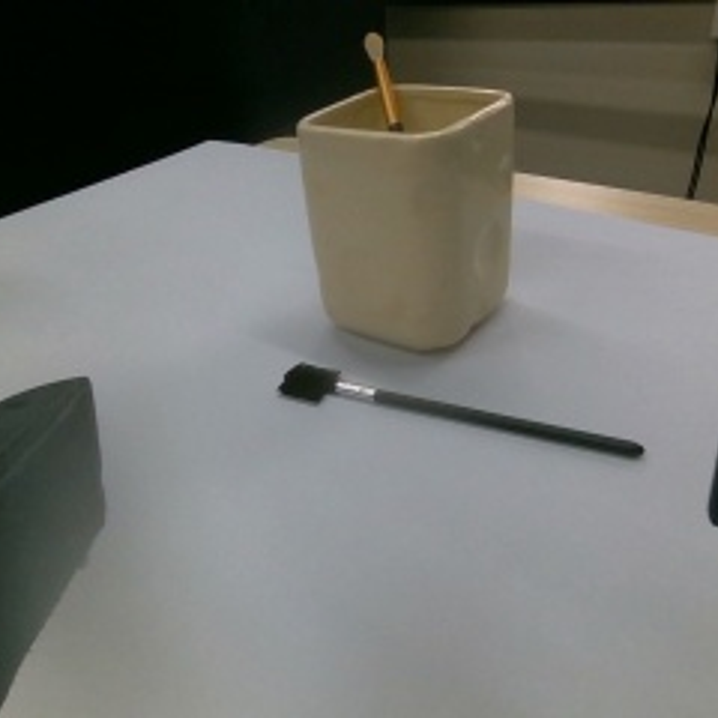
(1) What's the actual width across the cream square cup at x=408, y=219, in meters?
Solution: 0.098 m.
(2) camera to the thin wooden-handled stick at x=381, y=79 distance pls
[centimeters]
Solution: 33.3 cm.
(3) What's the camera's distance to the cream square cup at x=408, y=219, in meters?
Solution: 0.280 m.
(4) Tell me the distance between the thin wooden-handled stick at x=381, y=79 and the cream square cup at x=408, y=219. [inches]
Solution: 3.9 in.
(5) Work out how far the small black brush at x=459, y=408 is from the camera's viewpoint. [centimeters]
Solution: 28.4 cm.
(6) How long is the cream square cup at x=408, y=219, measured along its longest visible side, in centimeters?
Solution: 13.8 cm.
